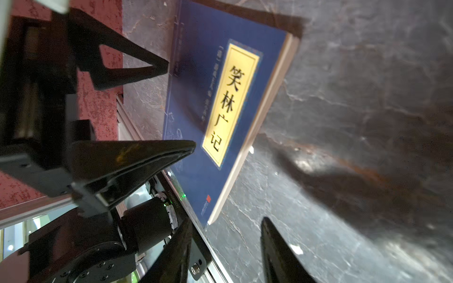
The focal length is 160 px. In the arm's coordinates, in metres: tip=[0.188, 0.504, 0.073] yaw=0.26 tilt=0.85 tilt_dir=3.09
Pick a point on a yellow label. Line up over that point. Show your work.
Yellow label: at (241, 60)
Where the gripper would land: (270, 192)
Offset right in the image ≈ -0.022 m
Offset up in the image ≈ 0.094 m
Image right, in the arm's axes = (cos(yaw), sin(yaw)) = (cos(0.26), sin(0.26)) = (0.966, 0.257)
Image up, in the arm's axes = (-sin(yaw), cos(yaw)) = (-0.257, 0.966)
Move = offset right × image right + offset up × image up = -0.022 × (0.966, 0.257) + 0.094 × (-0.257, 0.966) = (-0.045, 0.085) m
Target = tip + move = (0.188, 0.504) + (-0.045, 0.085) = (0.143, 0.589) m
Length of the move = √((-0.045)² + 0.085²) = 0.096 m
Lined up already (within 0.02 m)? 0.096 ≥ 0.02, so no
